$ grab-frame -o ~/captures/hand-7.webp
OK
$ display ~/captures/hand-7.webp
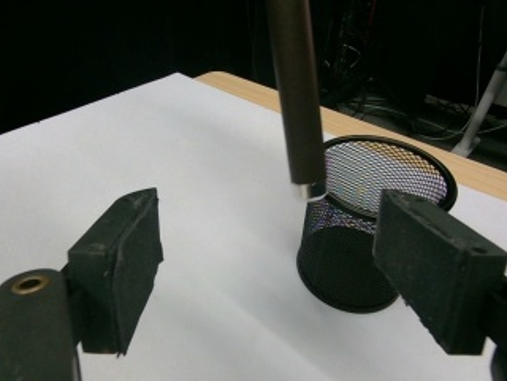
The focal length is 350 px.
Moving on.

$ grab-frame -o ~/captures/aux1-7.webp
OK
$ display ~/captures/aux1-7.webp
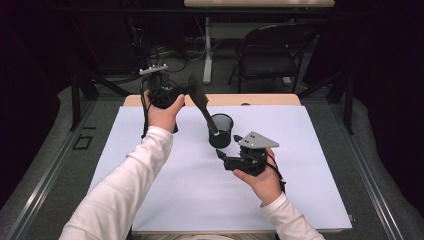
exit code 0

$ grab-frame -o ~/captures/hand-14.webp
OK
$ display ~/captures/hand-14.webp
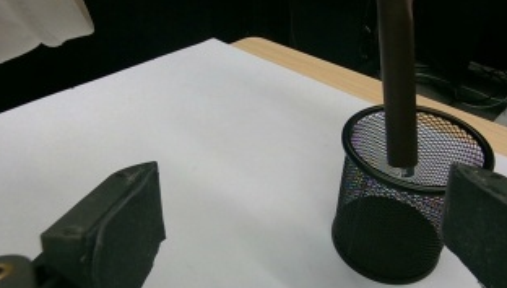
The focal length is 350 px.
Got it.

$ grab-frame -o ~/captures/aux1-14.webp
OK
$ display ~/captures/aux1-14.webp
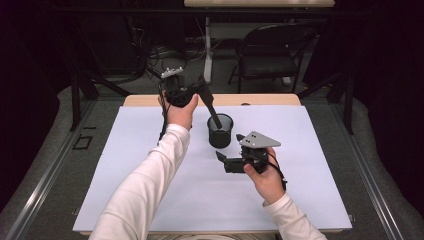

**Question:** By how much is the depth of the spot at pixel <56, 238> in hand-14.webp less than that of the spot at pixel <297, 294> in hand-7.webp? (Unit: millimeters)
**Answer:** 201

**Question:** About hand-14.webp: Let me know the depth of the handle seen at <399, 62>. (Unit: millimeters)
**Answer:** 206

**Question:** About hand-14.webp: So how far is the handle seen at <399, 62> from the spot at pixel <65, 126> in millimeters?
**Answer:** 369

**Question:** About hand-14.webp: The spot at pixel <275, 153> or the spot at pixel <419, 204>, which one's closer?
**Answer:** spot at pixel <419, 204>

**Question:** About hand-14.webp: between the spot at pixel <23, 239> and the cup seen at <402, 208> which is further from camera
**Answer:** spot at pixel <23, 239>

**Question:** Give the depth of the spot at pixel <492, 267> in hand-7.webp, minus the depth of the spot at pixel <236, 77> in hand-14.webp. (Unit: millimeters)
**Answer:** -436

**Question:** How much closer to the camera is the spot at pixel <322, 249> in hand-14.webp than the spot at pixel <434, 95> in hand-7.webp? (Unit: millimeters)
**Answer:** 1567

